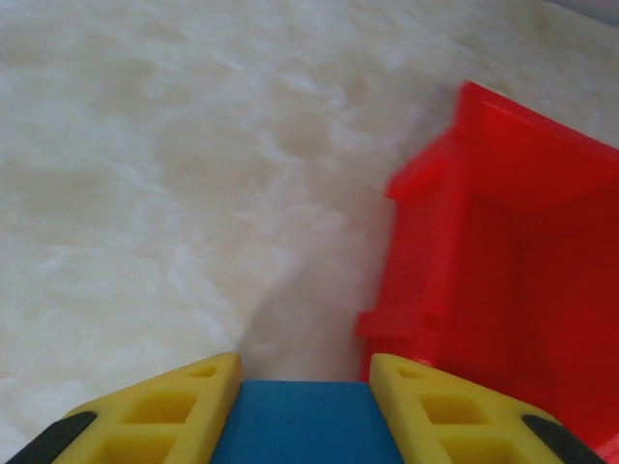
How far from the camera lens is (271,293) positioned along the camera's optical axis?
0.720 feet

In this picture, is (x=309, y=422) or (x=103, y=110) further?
(x=103, y=110)

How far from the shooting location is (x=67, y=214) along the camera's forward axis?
8.00 inches

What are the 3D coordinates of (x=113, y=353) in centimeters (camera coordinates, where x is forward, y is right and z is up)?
(19.2, -9.6, -6.0)

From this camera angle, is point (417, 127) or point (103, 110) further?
point (417, 127)

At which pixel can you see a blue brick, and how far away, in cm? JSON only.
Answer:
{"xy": [306, 431], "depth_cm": 7.1}

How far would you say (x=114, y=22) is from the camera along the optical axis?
0.24 m

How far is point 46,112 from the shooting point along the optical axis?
21.4cm

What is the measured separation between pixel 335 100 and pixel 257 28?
0.241ft

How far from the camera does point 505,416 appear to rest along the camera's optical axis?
0.06 m

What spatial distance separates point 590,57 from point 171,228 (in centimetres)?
39.5

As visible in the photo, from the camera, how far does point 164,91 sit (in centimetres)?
23.5

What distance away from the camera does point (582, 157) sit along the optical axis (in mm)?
205

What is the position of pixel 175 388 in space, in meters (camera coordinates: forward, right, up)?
(0.072, -0.024, -0.029)

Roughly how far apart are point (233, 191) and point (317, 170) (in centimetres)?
5.6

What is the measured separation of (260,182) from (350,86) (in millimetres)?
101

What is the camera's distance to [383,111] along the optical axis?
271 mm

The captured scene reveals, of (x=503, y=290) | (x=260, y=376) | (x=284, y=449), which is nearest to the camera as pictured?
(x=284, y=449)
